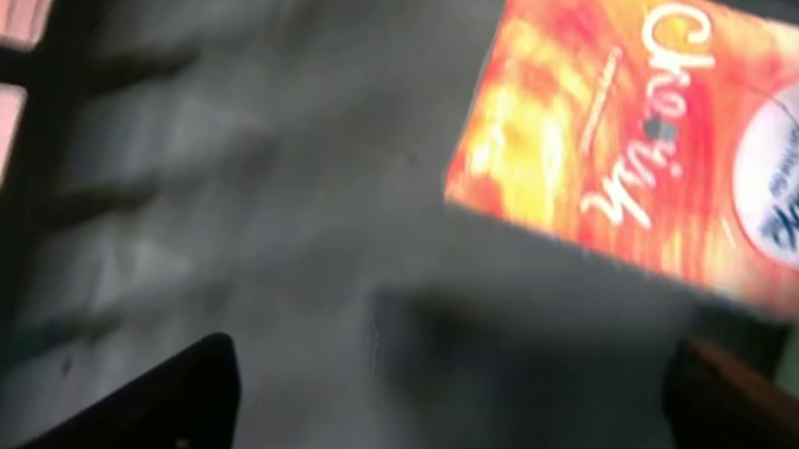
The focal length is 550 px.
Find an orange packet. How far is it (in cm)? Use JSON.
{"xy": [676, 119], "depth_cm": 11.1}
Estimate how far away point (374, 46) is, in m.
0.134
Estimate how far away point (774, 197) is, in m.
0.112
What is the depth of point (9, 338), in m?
0.137
